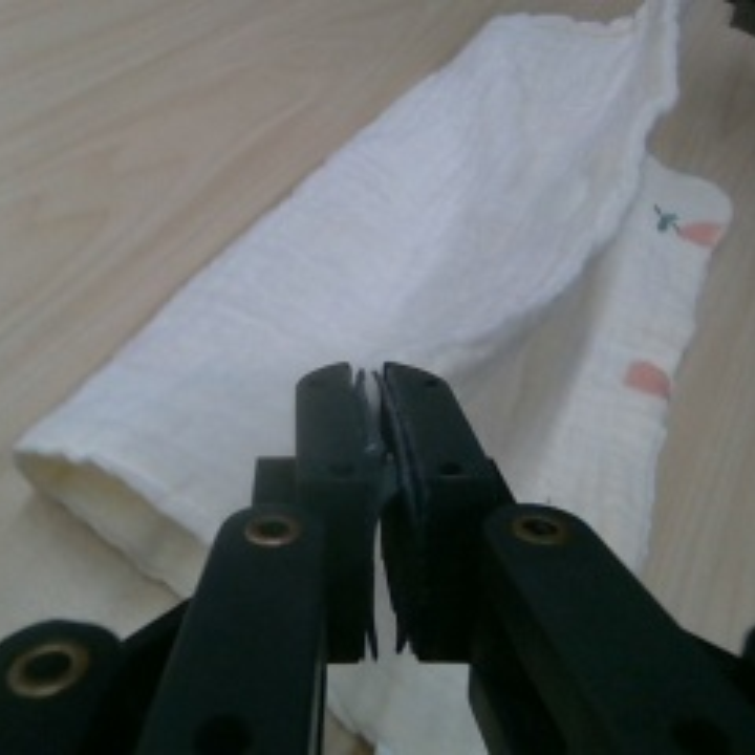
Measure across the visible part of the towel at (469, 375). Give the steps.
Physical size: about 16.4 cm
Edge pixels: (302, 183), (634, 565)
Size in the image = sqrt((634 - 302)^2 + (565 - 183)^2) = 506 px
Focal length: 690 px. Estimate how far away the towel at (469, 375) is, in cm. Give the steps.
Depth = focal length * physical size / size in the image = 690 * 16.4 / 506 = 22.4 cm
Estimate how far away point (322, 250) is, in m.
0.229
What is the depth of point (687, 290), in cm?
26.0
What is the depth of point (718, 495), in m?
0.207
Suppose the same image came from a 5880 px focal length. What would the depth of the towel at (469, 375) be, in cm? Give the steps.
Depth = focal length * physical size / size in the image = 5880 * 16.4 / 506 = 190.6 cm
